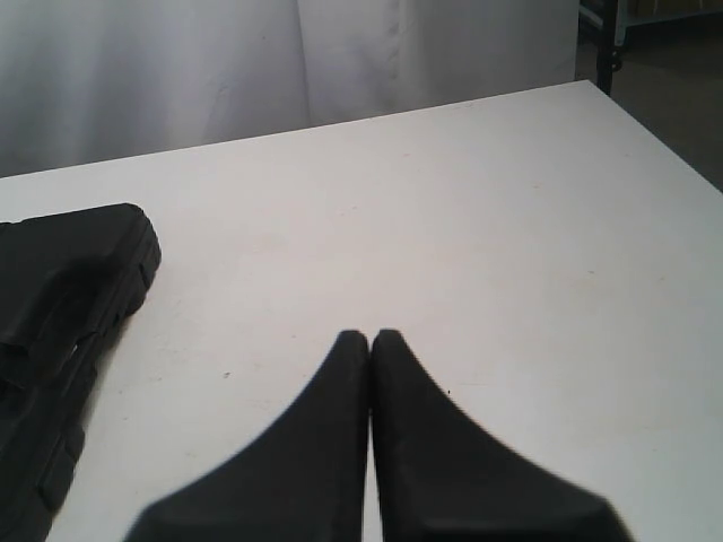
What's the camera depth reading for the case at pixel (67, 282)?
(a) 31.8 inches (b) 64.2 inches (c) 15.8 inches
c
Which lies at the greater depth: the point at (139, 440) or the point at (583, 289)?
(a) the point at (583, 289) (b) the point at (139, 440)
a
How far away from the viewer does the point at (588, 129) sit?
(a) 4.9 inches (b) 22.6 inches (c) 10.5 inches
b
distance camera the point at (680, 376)
(a) 9.0 inches (b) 12.6 inches
b
In this image, is the point at (440, 351) over 6 inches away from the camera?
(a) No (b) Yes
b
Which is the more distant of the point at (85, 404) and the point at (421, 442)?
(a) the point at (85, 404) (b) the point at (421, 442)
a
